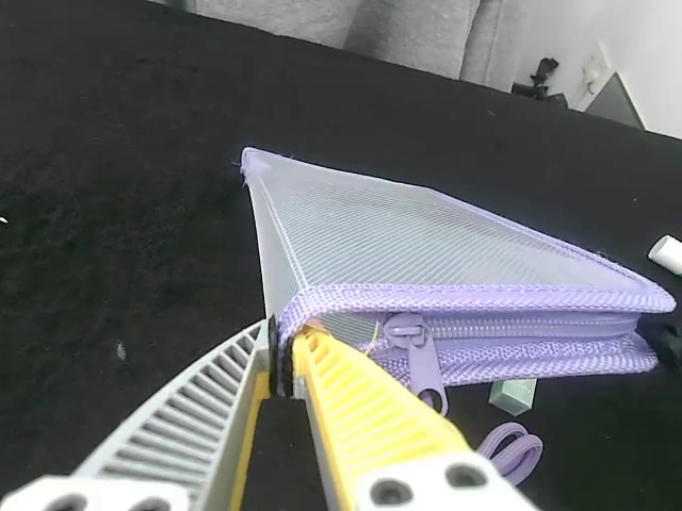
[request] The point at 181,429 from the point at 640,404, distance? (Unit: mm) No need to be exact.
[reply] 279 mm
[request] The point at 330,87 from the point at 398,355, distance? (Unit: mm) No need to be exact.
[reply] 282 mm
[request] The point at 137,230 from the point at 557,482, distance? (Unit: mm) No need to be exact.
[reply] 259 mm
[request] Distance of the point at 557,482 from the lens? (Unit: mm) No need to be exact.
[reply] 242 mm
